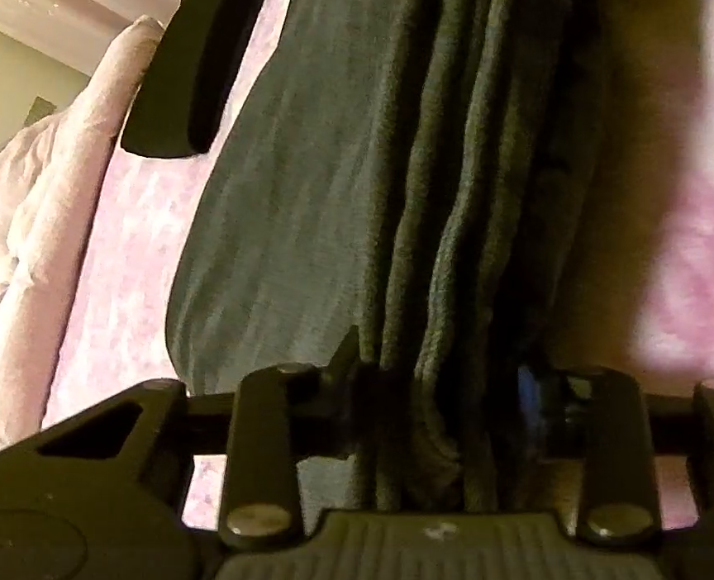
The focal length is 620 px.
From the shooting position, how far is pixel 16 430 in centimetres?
79.4

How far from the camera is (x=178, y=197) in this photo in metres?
0.54

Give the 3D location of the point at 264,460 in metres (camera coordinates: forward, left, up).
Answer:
(0.080, 0.013, -0.023)

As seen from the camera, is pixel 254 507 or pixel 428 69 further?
pixel 428 69

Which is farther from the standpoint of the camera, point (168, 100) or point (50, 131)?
point (50, 131)

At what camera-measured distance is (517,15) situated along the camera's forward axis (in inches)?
4.41

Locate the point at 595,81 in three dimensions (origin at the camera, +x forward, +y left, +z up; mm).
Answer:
(123, -53, 46)

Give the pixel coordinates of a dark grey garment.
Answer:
(468, 97)

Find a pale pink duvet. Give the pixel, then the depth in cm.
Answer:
(6, 213), 95.4 cm

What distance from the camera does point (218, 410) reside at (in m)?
0.10

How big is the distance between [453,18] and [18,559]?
11.7cm

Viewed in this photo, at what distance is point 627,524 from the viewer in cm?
6.1

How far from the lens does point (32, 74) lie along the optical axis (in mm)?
1411

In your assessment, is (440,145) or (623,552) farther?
(440,145)

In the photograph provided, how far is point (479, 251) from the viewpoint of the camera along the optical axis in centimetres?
11.9

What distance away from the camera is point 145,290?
0.54 m

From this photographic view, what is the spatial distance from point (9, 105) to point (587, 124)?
5.416 ft

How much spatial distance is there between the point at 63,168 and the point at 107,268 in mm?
312

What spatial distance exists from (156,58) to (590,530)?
2.386ft
